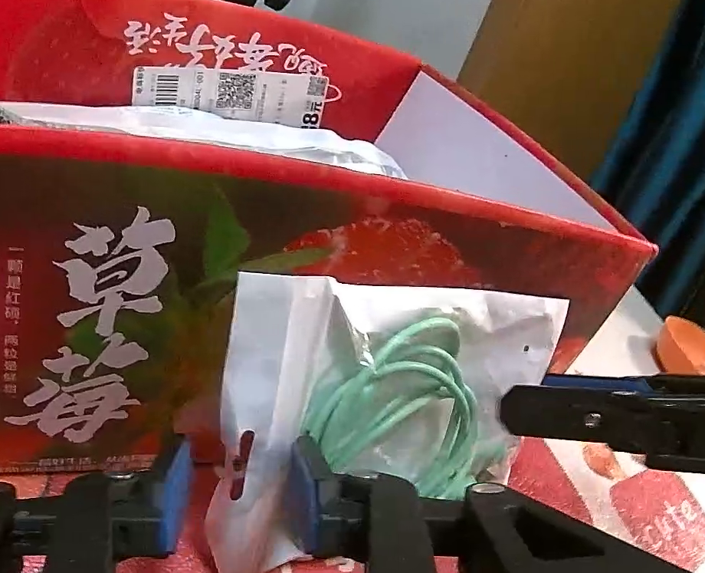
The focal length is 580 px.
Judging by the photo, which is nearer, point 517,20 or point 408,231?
point 408,231

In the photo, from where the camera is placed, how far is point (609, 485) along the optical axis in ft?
1.002

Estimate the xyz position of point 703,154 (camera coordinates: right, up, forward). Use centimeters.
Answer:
(55.7, 20.4, 75.4)

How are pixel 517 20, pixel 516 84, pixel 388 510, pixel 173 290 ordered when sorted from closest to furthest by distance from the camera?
pixel 388 510
pixel 173 290
pixel 517 20
pixel 516 84

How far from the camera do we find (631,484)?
314mm

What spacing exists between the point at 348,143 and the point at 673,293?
63.5 centimetres

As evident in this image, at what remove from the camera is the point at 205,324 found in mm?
155

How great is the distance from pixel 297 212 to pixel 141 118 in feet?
0.619

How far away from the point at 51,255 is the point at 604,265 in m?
0.213

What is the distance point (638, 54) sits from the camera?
783 millimetres

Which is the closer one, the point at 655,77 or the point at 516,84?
the point at 516,84

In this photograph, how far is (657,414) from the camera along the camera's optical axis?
0.160m

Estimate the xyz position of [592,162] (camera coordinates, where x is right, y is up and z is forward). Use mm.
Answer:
(415, 209, 902)

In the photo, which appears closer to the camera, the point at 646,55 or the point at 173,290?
the point at 173,290

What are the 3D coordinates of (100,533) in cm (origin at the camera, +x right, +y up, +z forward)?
(-3.5, -3.6, 7.2)

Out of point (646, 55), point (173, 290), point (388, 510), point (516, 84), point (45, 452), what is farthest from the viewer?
point (646, 55)

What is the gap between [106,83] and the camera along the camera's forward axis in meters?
0.297

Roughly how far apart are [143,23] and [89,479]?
0.278 metres

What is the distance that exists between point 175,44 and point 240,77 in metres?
0.047

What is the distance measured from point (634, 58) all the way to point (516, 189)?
2.202 ft

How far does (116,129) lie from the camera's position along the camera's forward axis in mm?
270

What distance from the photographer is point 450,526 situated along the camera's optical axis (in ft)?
0.297

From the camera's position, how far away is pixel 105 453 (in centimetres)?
17.5
